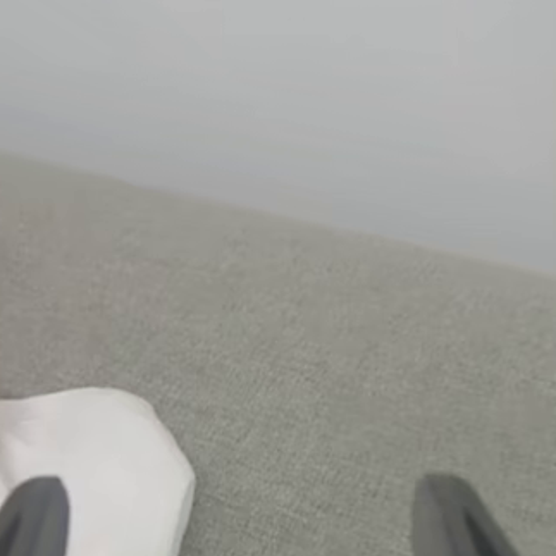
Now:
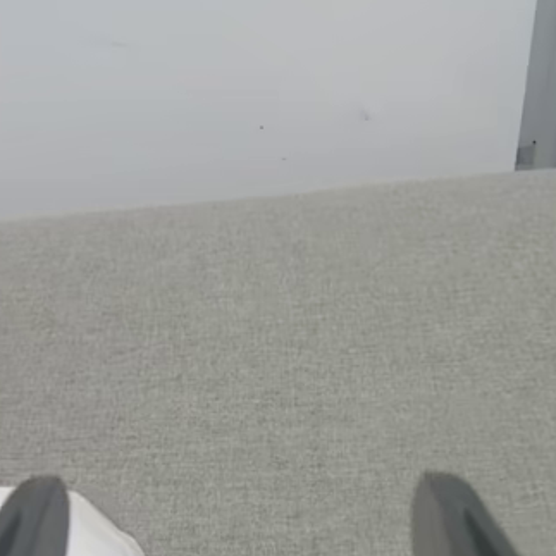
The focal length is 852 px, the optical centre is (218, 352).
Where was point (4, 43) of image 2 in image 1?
out of view
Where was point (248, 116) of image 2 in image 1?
out of view
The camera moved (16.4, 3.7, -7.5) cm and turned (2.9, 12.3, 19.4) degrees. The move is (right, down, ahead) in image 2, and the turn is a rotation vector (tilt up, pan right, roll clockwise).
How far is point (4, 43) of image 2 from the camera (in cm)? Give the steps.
Match in image 1: out of view, so can't triangulate
Estimated depth ≈ 50.5 cm
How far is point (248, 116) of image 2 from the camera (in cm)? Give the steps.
Match in image 1: out of view, so can't triangulate
Estimated depth ≈ 54.1 cm
